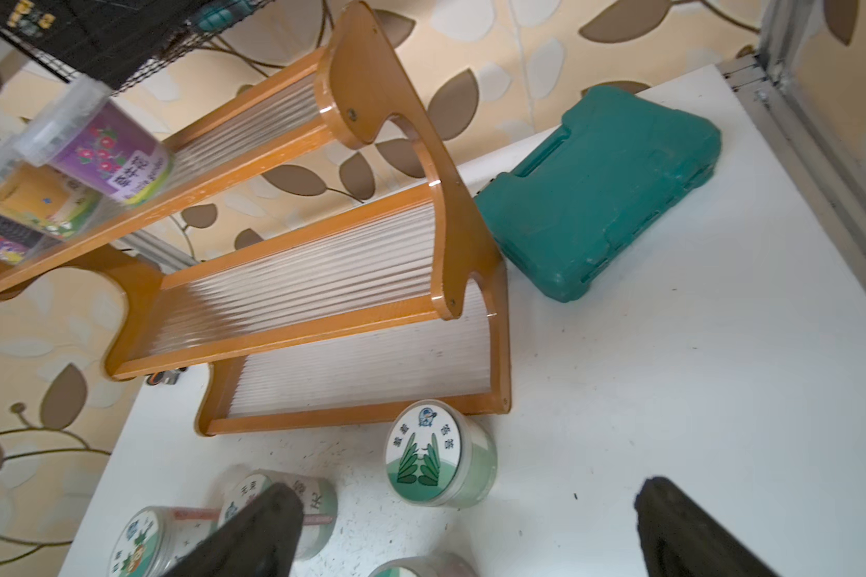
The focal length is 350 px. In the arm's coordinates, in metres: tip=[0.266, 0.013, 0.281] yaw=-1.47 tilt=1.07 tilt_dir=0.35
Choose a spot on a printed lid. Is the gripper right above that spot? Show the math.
Printed lid: at (423, 440)
Spot straight below the gripper: (588, 529)
Gap right in the image ≈ -0.120 m
Gap up in the image ≈ 0.062 m
Image right, in the arm's axes = (cos(yaw), sin(yaw)) = (cos(-1.47), sin(-1.47)) = (0.101, -0.995)
Image up, in the arm's axes = (-sin(yaw), cos(yaw)) = (0.995, 0.101)
Move = gap right × image right + gap up × image up = -0.120 × (0.101, -0.995) + 0.062 × (0.995, 0.101) = (0.050, 0.126) m
Target = tip + move = (0.266, 0.013) + (0.050, 0.126) = (0.316, 0.139) m
Distance to move = √(0.050² + 0.126²) = 0.136 m
Lined up (within 0.02 m)? 0.136 ≥ 0.02, so no
